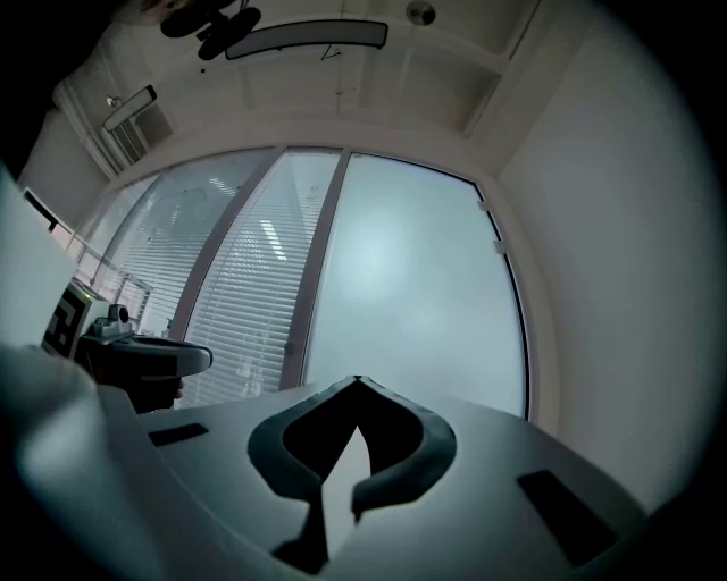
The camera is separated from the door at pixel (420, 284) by 62.6 cm.
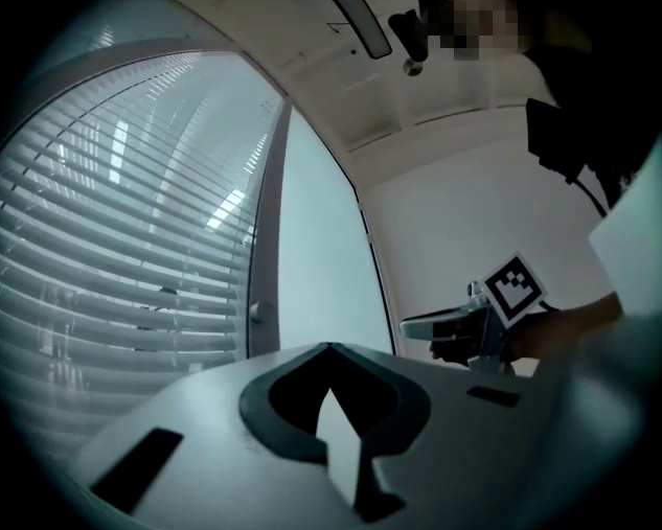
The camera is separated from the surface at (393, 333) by 92.6 cm.
